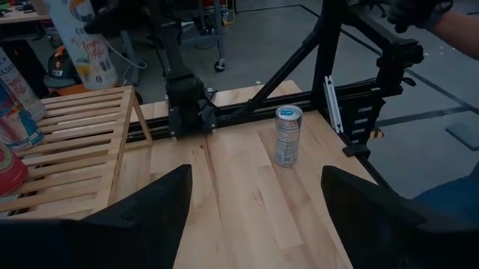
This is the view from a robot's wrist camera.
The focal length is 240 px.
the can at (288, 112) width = 2 inches
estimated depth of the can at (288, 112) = 19 inches
